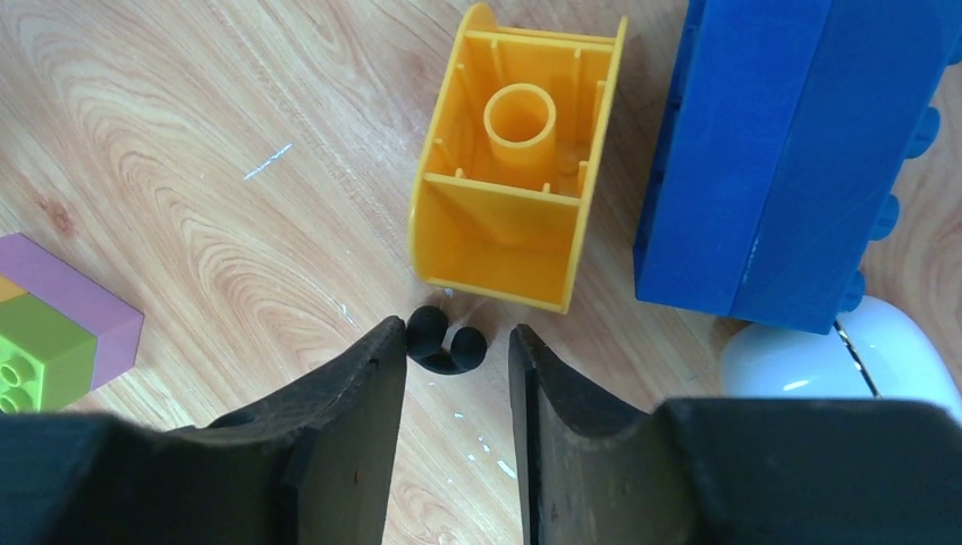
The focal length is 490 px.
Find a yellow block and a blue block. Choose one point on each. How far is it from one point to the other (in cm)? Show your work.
Yellow block: at (509, 164), depth ≈ 9.4 cm
Blue block: at (867, 119), depth ≈ 8.3 cm
Gap in the image plane ≈ 6.1 cm
Depth gap = 9.4 − 8.3 = 1.1 cm
Distance = √(gap in the image plane² + depth gap²) = √(6.1² + 1.1²) = 6.2 cm
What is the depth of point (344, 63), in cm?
13.7
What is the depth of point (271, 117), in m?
0.149
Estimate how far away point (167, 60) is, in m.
0.152
